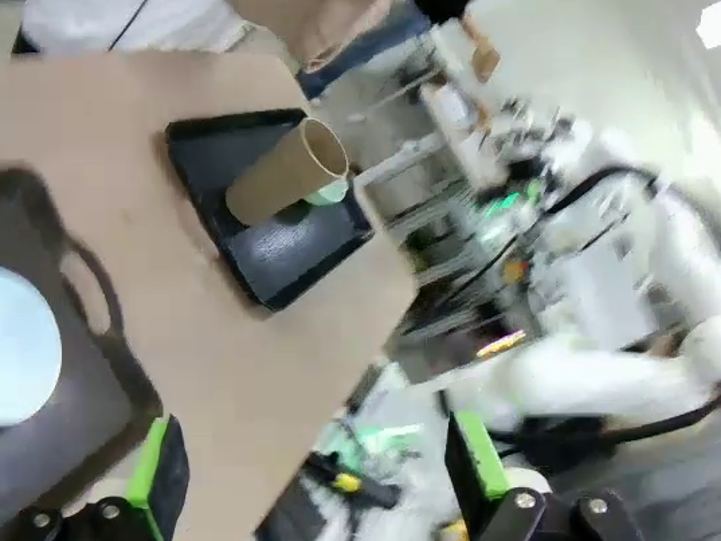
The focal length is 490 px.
Does pixel (55, 308) fall at a range of less than 90 cm from the camera?
Answer: yes
Tell me if pixel (508, 11) is nearer to the camera than 700 cm.
Answer: yes
Let me know the depth of pixel (565, 309).
Answer: 258 cm
How far back from the lens is pixel (588, 282)?
Answer: 253 cm
Pick the nearer of pixel (400, 348) and pixel (462, 477).
Answer: pixel (462, 477)
How far is it from pixel (588, 282) over to pixel (565, 309)?
Answer: 20 cm
what depth is pixel (70, 431) at
Answer: 35 cm
